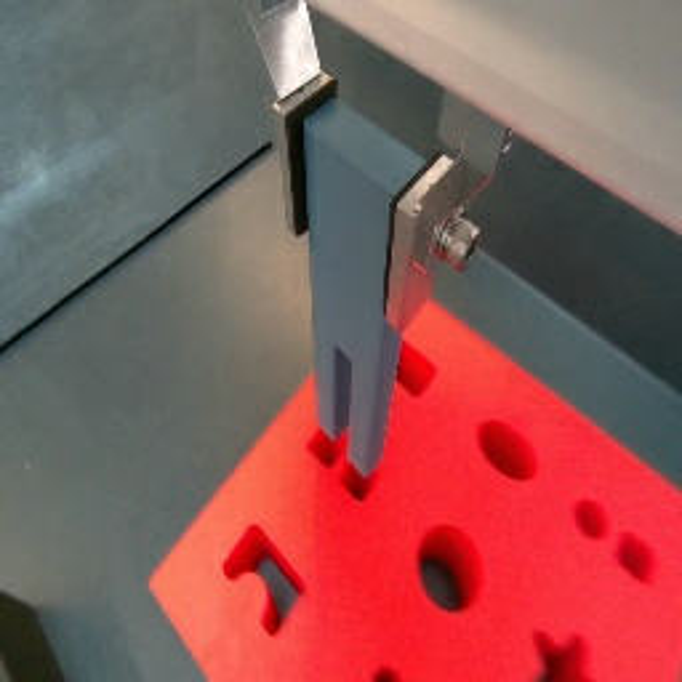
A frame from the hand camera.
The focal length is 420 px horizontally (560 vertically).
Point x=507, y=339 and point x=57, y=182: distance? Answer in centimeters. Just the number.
41.6

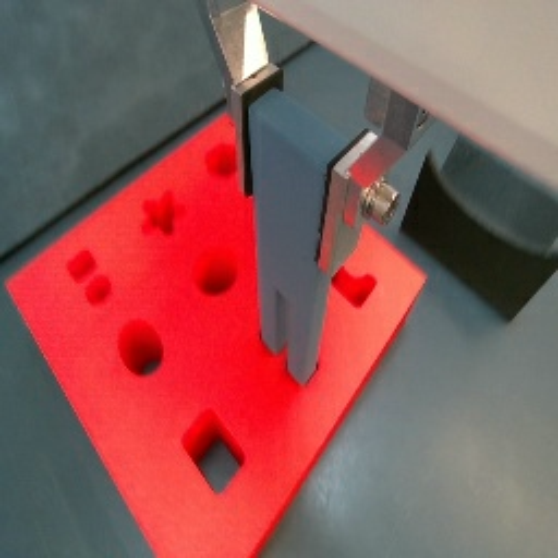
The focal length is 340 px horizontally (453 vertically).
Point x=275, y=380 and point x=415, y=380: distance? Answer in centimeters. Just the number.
12.7

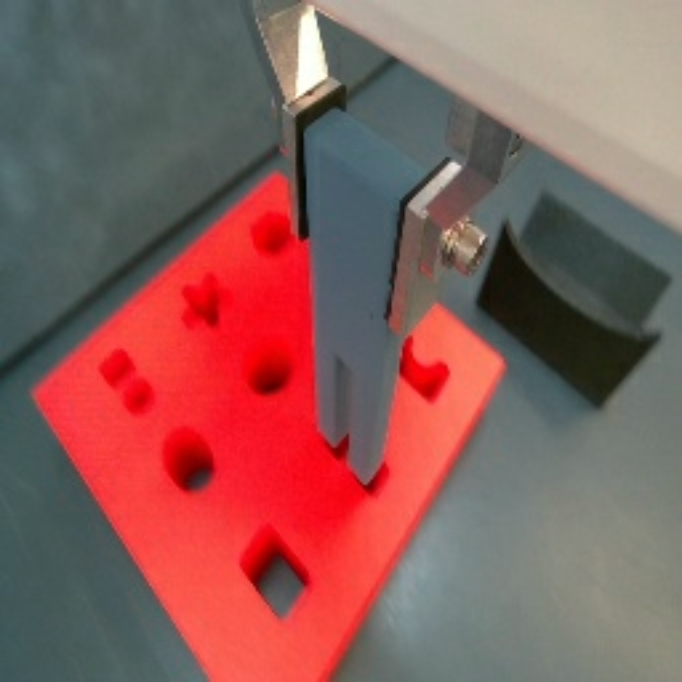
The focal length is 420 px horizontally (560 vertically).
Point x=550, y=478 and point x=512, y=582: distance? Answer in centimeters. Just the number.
6.7

